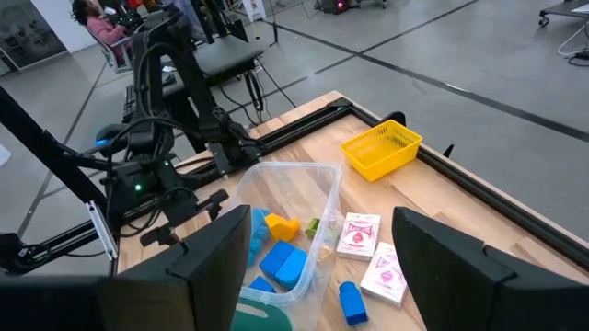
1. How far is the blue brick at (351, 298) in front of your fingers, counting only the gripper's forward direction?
0.263 meters or so.
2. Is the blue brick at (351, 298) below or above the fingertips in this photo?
In the photo, the blue brick at (351, 298) is below the fingertips.
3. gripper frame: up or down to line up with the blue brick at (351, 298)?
Shift down.
